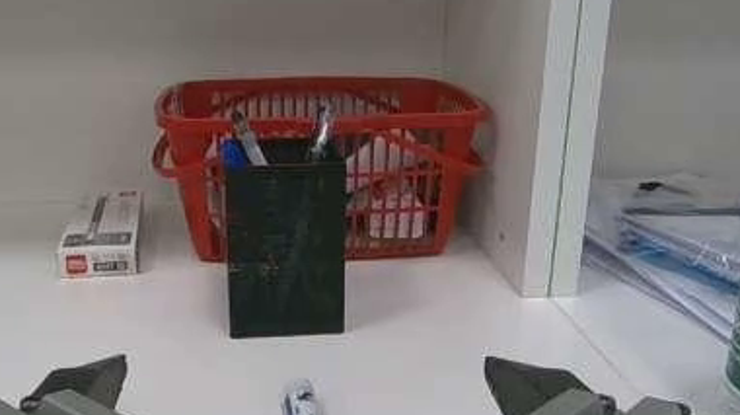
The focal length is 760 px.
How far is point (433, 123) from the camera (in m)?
0.541
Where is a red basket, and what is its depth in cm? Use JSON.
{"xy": [402, 127], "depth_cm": 54.2}
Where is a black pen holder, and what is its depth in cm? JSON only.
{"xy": [289, 201], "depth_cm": 44.7}
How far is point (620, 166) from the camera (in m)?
0.754
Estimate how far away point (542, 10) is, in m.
0.480
